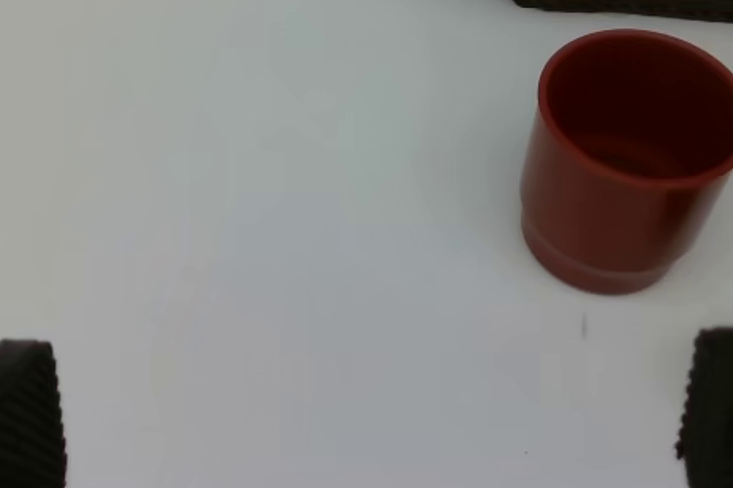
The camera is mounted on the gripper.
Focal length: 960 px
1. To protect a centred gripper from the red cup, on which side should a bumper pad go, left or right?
right
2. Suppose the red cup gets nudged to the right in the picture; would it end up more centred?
no
